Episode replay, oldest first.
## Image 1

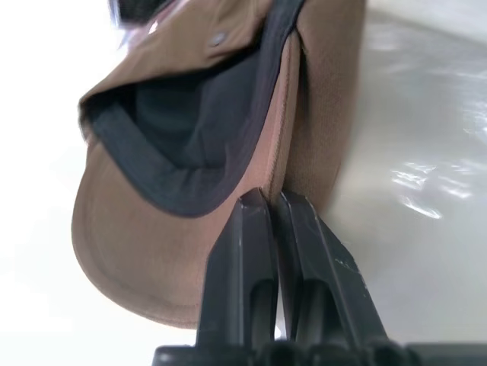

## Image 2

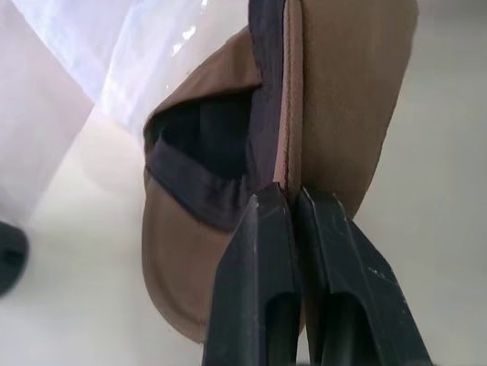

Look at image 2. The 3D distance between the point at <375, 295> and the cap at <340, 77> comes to 6 cm.
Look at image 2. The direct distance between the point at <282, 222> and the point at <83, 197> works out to 25 cm.
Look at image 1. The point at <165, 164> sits 16 cm from the camera.
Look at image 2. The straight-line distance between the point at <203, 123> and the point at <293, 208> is 14 cm.
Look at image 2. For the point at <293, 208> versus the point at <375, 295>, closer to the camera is the point at <375, 295>.
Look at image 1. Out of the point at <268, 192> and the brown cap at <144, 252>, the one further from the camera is the brown cap at <144, 252>.
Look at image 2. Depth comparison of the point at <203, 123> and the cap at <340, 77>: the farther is the point at <203, 123>.
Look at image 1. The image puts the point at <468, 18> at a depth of 12 cm.
